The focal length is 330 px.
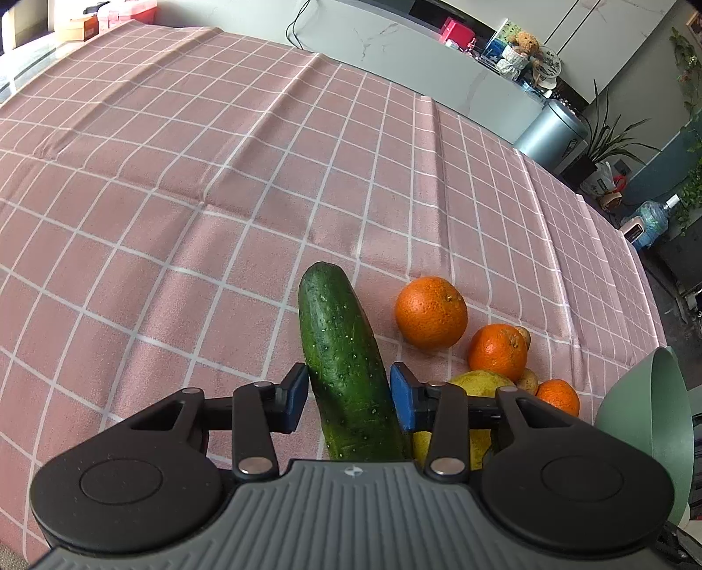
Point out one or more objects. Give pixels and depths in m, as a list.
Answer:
- grey bin (549, 132): 1.221 m
- pink checked tablecloth (220, 176): 0.217 m
- dark green cucumber (342, 364): 0.135 m

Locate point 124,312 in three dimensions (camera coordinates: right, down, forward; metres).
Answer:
(-0.128, 0.011, 0.152)

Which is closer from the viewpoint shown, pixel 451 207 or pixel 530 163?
pixel 451 207

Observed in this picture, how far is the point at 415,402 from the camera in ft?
0.329

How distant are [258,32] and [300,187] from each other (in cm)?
155.1

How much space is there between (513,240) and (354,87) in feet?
0.896

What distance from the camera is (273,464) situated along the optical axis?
6.1 centimetres

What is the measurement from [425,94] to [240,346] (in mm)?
1654

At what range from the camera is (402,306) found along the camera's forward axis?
0.197 meters

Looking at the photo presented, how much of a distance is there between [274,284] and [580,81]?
2151 millimetres

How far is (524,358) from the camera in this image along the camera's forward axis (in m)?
0.200

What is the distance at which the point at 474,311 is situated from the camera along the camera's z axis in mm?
244

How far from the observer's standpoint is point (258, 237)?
0.205 meters

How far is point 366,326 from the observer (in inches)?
5.98

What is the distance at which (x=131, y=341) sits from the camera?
147 millimetres

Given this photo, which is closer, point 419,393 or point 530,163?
point 419,393

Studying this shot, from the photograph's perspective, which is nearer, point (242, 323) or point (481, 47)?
point (242, 323)

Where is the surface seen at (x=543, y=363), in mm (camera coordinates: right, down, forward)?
(169, 63, 250)
